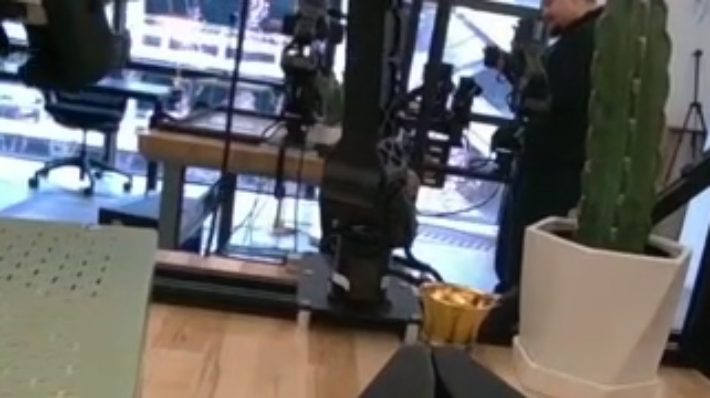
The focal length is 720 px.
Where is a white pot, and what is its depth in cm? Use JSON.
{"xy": [600, 295], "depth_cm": 60.3}
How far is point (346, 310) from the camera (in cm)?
73.2
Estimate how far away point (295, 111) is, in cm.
67.0
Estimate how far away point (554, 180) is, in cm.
207.2
